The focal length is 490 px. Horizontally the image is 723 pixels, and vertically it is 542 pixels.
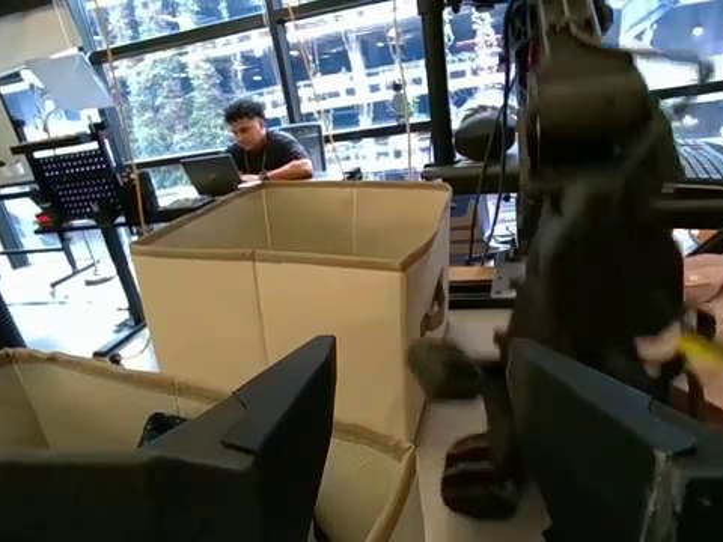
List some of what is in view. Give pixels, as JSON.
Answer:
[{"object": "desk", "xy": [173, 193]}]

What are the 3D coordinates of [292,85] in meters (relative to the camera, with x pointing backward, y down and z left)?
(-3.517, -1.338, 0.494)

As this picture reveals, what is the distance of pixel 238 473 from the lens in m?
0.053

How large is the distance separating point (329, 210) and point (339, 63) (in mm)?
3017

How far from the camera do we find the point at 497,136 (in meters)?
1.069

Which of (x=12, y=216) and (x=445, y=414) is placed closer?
(x=445, y=414)

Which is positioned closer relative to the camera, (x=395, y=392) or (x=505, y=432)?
(x=505, y=432)

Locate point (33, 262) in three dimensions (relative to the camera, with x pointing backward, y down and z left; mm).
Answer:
(-3754, -63, 2535)

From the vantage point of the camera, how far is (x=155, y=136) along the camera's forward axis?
3.783 metres

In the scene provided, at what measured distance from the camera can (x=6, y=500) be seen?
36 millimetres

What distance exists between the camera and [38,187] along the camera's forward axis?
241.9 centimetres

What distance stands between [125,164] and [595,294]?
102.36 inches

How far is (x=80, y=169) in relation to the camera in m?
2.315

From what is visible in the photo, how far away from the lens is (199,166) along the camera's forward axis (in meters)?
2.639

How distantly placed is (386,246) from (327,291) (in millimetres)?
284

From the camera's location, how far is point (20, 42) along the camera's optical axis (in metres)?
3.681

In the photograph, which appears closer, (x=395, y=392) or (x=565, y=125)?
(x=565, y=125)

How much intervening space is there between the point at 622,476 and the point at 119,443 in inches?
12.55
